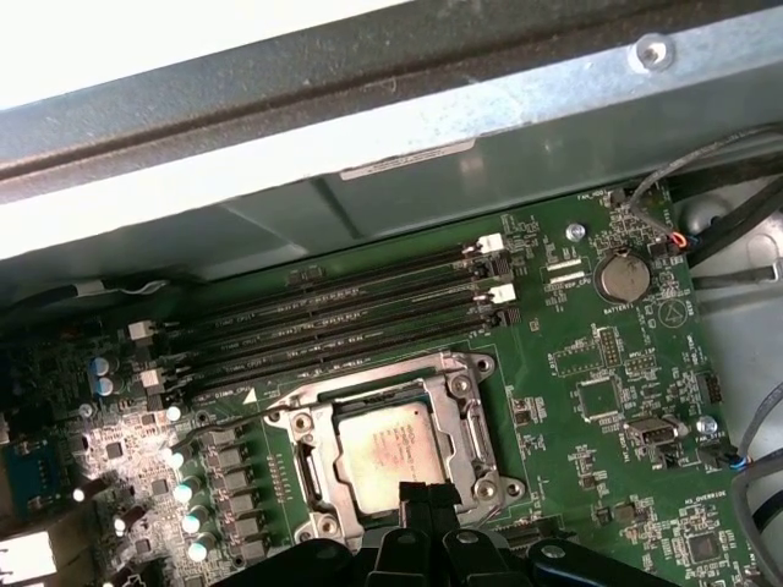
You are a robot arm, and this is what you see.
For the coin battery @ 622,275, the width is 2.2 centimetres.
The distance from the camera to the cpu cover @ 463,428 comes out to 20.3 centimetres.
